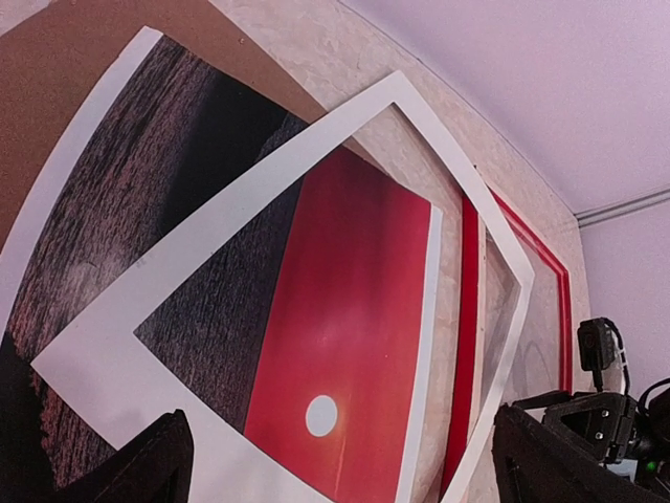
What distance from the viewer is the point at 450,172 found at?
15.55 inches

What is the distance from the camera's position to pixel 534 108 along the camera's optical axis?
0.510 metres

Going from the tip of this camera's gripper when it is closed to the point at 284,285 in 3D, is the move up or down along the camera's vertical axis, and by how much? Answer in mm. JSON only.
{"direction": "up", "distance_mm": 31}

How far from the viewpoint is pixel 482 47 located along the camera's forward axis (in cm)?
42.0

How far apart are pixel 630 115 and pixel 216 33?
64.9 centimetres

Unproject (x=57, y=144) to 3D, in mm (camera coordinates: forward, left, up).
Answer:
(152, 148, 58)

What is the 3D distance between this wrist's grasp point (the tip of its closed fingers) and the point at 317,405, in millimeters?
129

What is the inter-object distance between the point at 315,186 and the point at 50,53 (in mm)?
202

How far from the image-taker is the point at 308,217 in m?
0.247

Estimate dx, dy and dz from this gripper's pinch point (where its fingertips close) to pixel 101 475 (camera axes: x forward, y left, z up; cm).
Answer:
(-3.7, 5.1, 0.4)

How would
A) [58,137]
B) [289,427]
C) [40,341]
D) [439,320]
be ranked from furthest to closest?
[439,320] > [289,427] > [58,137] > [40,341]

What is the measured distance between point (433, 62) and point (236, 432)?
1.632 ft

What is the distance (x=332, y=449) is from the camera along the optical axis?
0.213m

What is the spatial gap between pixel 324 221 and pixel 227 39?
0.518ft

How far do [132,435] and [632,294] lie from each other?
37.61 inches

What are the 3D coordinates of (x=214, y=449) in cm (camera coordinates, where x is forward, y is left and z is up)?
(16.8, 6.4, -10.3)

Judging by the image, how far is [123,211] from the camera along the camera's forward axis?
17.1 cm

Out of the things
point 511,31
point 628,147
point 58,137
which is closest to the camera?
point 58,137

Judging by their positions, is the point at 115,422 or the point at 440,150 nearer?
the point at 115,422

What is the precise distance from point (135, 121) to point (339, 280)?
166mm

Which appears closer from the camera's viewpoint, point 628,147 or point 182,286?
point 182,286

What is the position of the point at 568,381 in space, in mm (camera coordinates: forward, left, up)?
(493, -378, -210)

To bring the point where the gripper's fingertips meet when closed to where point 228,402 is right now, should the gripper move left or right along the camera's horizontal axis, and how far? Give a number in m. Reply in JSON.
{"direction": "left", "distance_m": 0.059}

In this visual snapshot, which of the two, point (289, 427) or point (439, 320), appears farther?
point (439, 320)

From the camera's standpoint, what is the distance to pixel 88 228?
158 millimetres

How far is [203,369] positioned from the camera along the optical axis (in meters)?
0.179

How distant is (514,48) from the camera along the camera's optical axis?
41.0 centimetres
